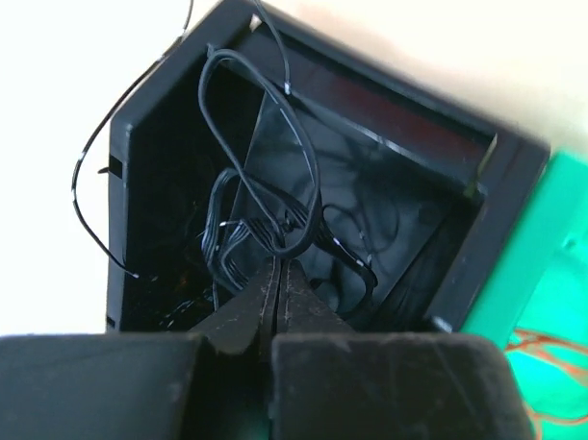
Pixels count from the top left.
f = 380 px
Which object, the spot at pixel (244, 196) or the black bin at pixel (488, 169), has more distance to the camera? Use a full sentence. Answer: Of the spot at pixel (244, 196) and the black bin at pixel (488, 169), the camera is farther from the spot at pixel (244, 196).
What's the camera depth reading for the spot at pixel (171, 84) in cm? Use a full sentence. Answer: Relative to the camera, the spot at pixel (171, 84) sits at a depth of 12.0 cm.
What's the camera depth reading for the spot at pixel (97, 90) in cm? Use a full sentence. Answer: The camera sees the spot at pixel (97, 90) at a depth of 23.3 cm.
Report the depth value at the spot at pixel (15, 14). Use cm. Use a full sentence. Answer: The depth of the spot at pixel (15, 14) is 23.9 cm.
In this picture, how far from the camera is the spot at pixel (187, 166) in cm? Use a full sentence. Answer: The distance between the lens and the spot at pixel (187, 166) is 14.9 cm.
depth of the spot at pixel (186, 12)
Use cm. Use a full sentence. Answer: Looking through the camera, the spot at pixel (186, 12) is about 18.0 cm away.
Can you tell how far the spot at pixel (203, 183) is from the camera in cm? Use a full sentence. Answer: The photo places the spot at pixel (203, 183) at a depth of 16.3 cm.
